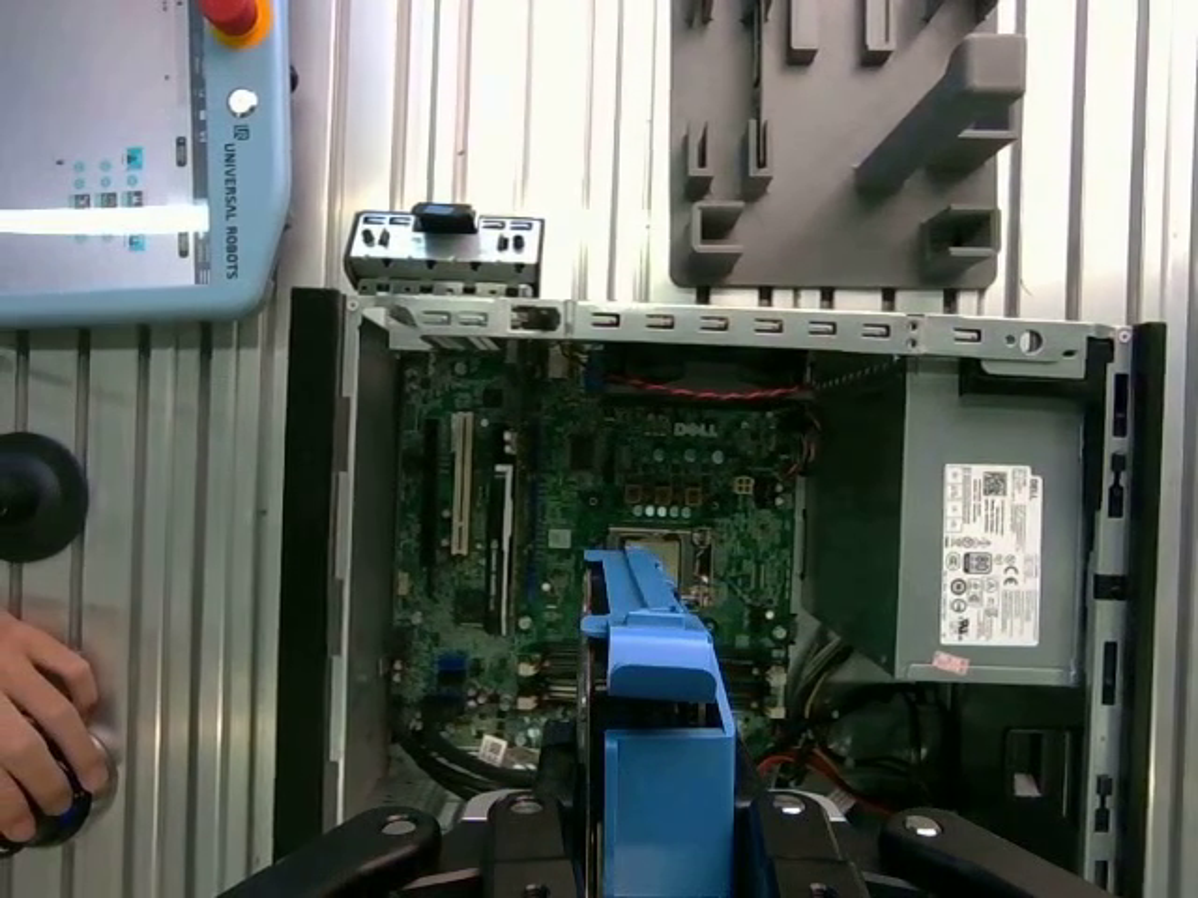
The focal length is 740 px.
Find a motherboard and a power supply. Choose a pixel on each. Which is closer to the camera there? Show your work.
Motherboard: pixel (637, 507), depth ≈ 44.6 cm
Power supply: pixel (983, 543), depth ≈ 31.4 cm
Compare the depths: 31.4 < 44.6
Closer: power supply
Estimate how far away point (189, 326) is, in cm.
46.8
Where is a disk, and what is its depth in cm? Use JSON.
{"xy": [656, 719], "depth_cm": 12.2}
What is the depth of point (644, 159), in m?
0.470
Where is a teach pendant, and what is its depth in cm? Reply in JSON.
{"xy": [131, 152], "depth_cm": 43.6}
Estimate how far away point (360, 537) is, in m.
0.333
